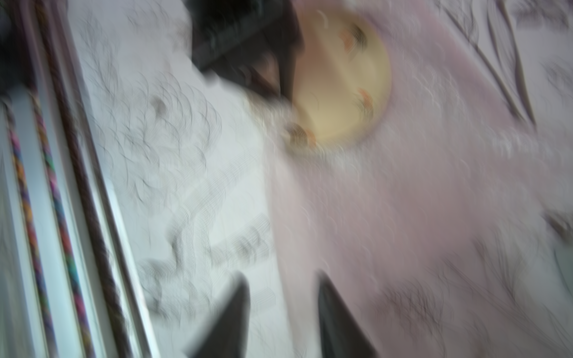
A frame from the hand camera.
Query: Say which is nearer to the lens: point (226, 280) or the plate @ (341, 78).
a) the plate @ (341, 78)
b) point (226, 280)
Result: b)
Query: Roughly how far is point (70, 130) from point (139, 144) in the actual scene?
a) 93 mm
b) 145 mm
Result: a)
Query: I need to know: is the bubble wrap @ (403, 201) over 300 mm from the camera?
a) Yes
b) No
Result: b)
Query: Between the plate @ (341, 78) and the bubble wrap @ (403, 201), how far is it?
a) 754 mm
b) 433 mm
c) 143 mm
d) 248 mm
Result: c)
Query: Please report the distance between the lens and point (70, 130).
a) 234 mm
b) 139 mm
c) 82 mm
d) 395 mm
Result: a)
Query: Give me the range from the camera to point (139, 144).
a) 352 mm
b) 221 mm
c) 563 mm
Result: b)
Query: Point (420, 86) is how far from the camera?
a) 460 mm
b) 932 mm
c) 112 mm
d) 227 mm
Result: d)
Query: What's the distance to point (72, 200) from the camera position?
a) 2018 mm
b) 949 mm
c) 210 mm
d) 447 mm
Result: c)
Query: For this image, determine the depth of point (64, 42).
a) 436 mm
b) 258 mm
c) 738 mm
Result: b)
